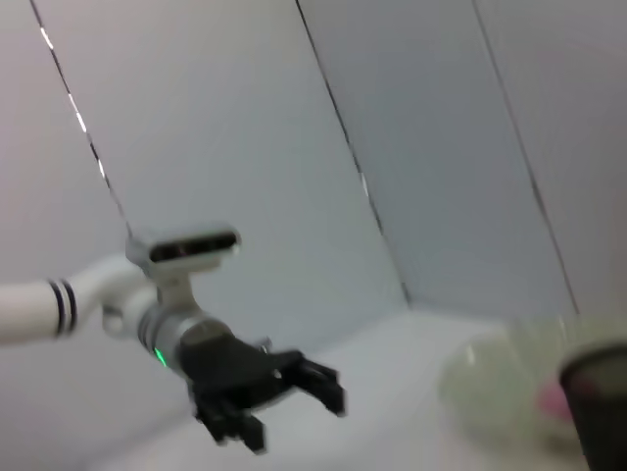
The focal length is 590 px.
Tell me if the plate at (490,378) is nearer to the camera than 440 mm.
no
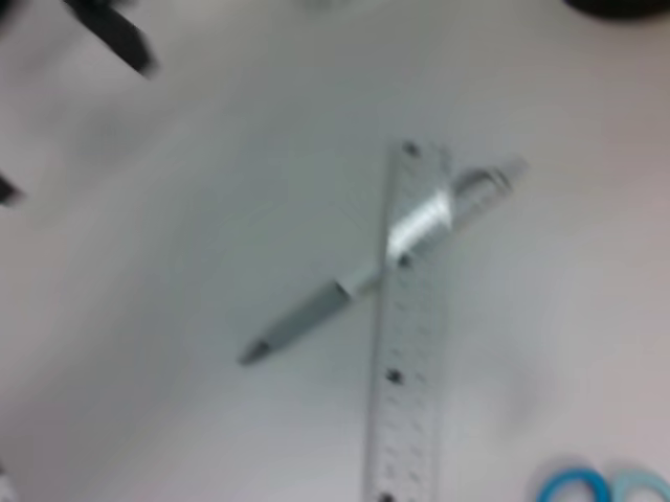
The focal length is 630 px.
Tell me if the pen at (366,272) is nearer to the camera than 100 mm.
no
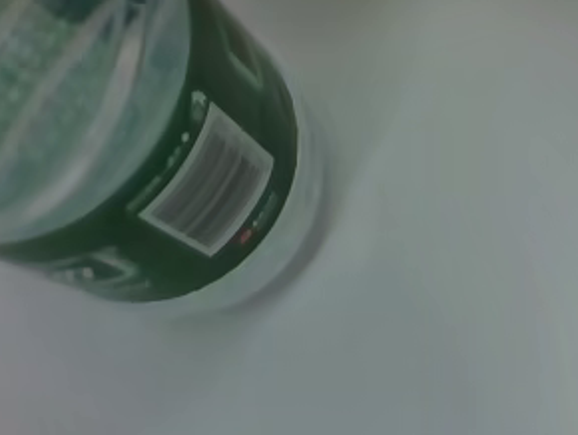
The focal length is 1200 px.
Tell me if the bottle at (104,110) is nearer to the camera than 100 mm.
no
